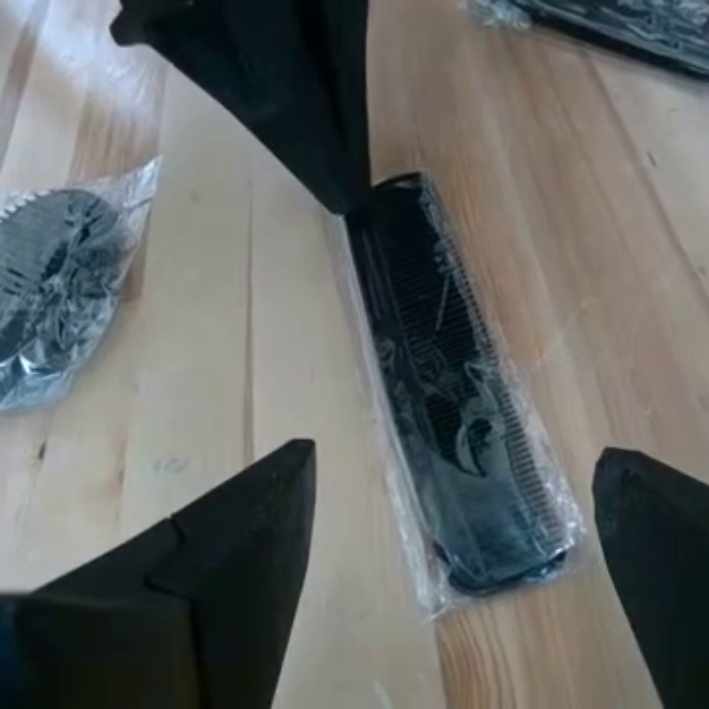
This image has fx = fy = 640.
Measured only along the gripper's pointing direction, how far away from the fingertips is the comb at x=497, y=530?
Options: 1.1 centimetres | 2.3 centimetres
2.3 centimetres
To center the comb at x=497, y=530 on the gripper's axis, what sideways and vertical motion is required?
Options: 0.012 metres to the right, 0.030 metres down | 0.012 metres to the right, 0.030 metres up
0.012 metres to the right, 0.030 metres down
